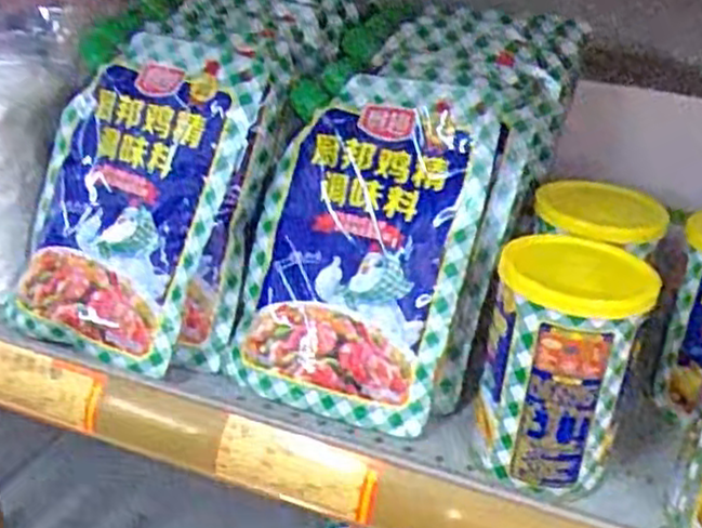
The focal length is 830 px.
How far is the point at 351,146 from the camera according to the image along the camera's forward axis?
460 mm

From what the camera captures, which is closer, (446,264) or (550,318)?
(550,318)

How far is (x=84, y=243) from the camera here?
1.584ft

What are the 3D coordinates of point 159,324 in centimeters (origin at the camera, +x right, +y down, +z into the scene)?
(-10.7, 3.4, 46.7)

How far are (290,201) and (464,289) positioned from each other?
0.113 m

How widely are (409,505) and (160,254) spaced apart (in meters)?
0.192

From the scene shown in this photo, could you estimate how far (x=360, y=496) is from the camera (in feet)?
1.376

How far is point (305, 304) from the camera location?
18.18 inches

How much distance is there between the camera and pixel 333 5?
1.722 ft

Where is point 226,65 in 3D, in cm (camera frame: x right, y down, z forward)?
(-6.8, -10.9, 45.5)

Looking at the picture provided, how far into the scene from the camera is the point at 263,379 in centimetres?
47.2

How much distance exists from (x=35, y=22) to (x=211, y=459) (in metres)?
0.304

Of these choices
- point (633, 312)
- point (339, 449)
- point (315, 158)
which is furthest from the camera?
point (315, 158)

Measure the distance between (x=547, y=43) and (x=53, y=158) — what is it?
305mm

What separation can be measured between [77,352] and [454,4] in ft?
1.010

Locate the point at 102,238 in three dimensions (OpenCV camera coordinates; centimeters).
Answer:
(-14.4, -1.5, 48.2)

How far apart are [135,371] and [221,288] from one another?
0.067 m

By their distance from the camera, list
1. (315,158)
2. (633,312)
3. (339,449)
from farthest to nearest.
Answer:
(315,158)
(339,449)
(633,312)

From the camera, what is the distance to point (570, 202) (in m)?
0.478

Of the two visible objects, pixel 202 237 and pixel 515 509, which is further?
pixel 202 237

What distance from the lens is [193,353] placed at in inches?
19.11

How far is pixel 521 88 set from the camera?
468 millimetres
